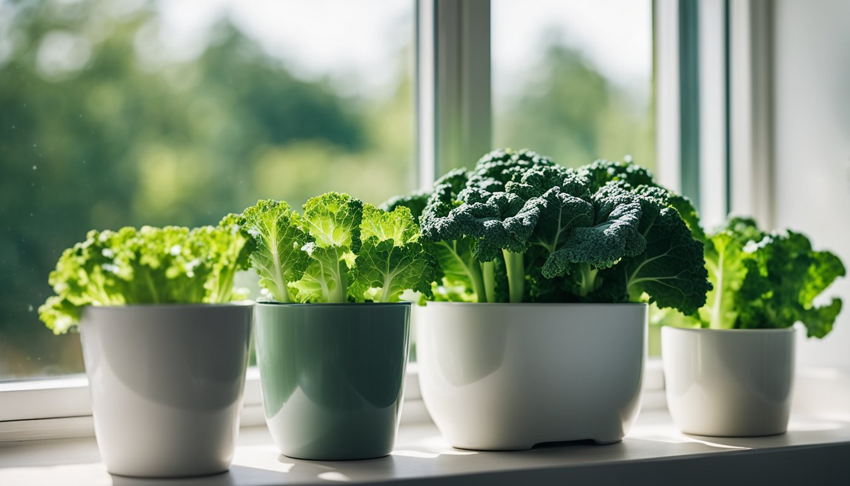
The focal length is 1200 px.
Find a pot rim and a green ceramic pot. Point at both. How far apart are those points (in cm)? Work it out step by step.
Pot rim: at (540, 304), depth ≈ 103.5 cm
Green ceramic pot: at (333, 377), depth ≈ 98.5 cm
Difference across the image ≈ 18.3 cm
Depth difference = 103.5 - 98.5 = 5.0 cm
Distance = √(difference across the image² + depth difference²) = √(18.3² + 5.0²) = 19.0 cm
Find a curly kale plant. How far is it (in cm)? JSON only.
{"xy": [561, 233], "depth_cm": 102.9}
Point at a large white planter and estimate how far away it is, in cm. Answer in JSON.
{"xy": [530, 372], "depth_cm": 102.9}
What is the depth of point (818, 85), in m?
1.350
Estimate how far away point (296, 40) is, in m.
1.225
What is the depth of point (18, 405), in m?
1.074
